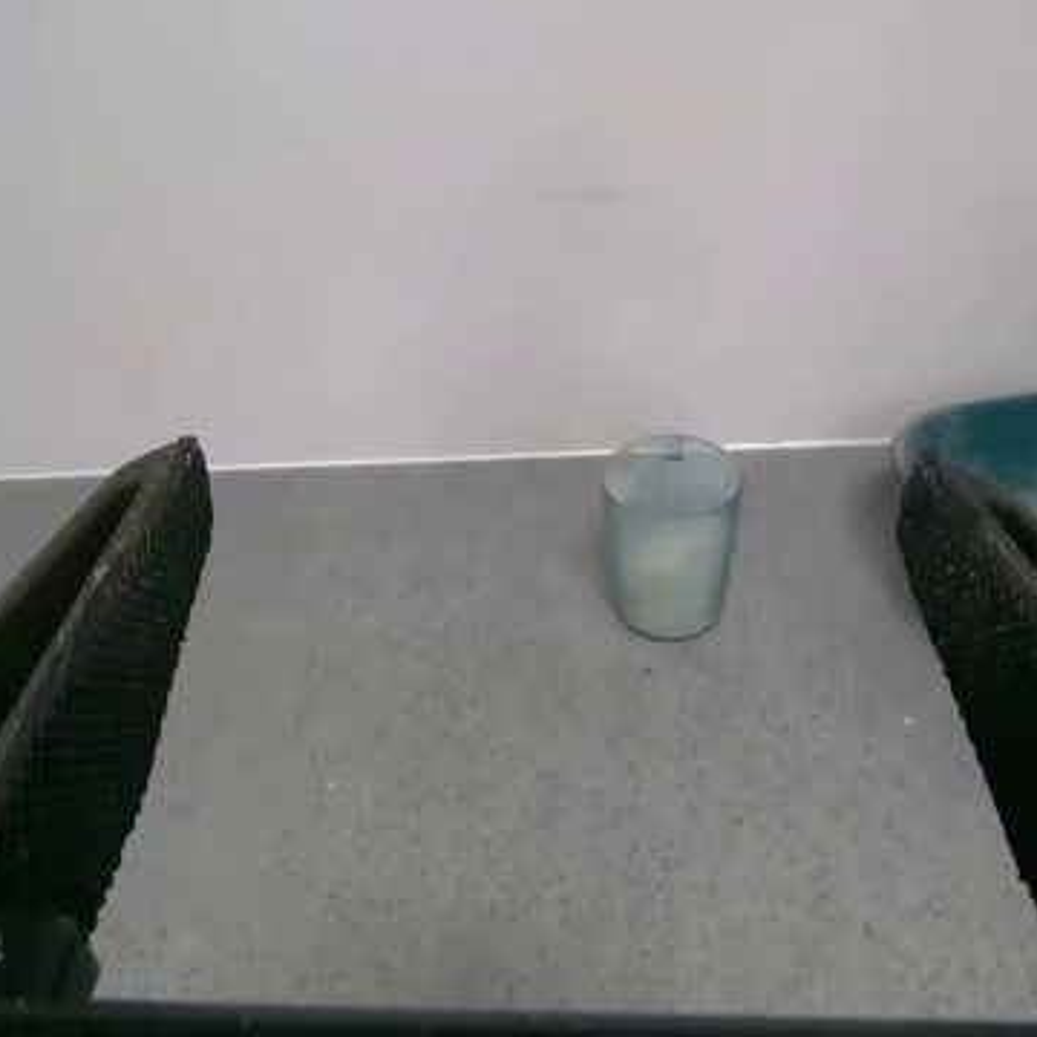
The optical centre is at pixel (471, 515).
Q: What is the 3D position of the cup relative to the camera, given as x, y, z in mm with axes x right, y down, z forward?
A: (116, 11, 536)
